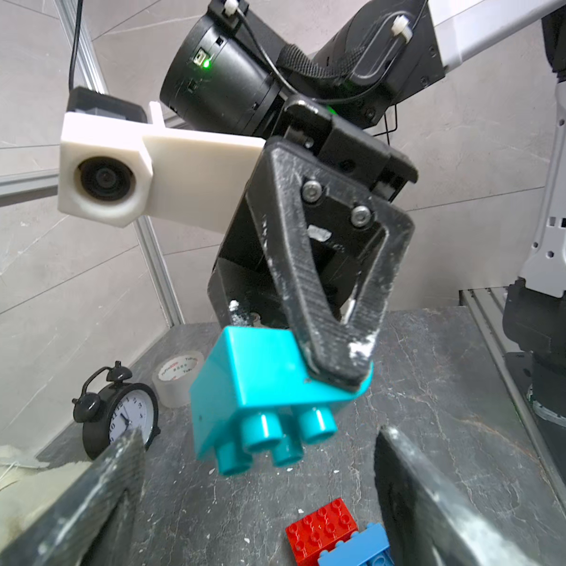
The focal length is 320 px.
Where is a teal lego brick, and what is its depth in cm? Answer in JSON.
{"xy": [260, 407], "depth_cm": 6.9}
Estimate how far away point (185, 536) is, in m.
0.351
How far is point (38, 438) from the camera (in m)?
0.573
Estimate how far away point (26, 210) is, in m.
0.611
